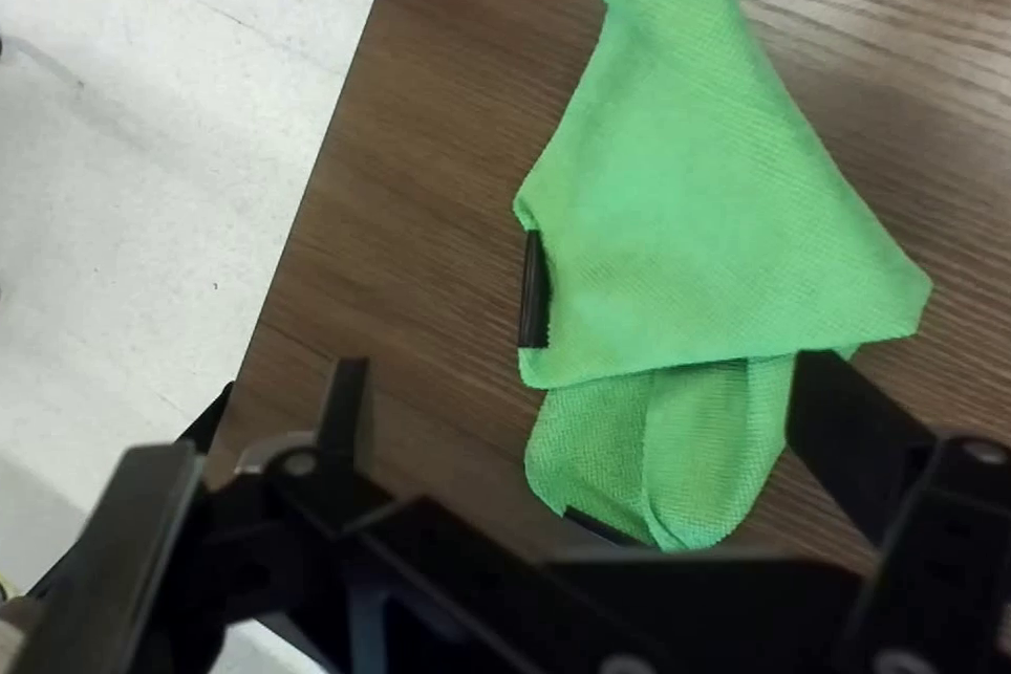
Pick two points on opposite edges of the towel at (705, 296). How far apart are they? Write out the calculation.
Actual size: about 18.6 cm
Opposite edges: (622, 534), (781, 79)
Size in pixels = sqrt((781 - 622)^2 + (534 - 79)^2) = 482 px
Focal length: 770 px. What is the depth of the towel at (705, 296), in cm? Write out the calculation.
Distance from the camera = focal length * actual size / size in pixels = 770 * 18.6 / 482 = 29.7 cm
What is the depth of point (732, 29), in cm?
26.2
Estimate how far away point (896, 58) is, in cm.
27.6
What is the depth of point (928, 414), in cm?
28.5
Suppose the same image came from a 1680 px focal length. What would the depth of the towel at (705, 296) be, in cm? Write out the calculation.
Distance from the camera = focal length * actual size / size in pixels = 1680 * 18.6 / 482 = 64.8 cm
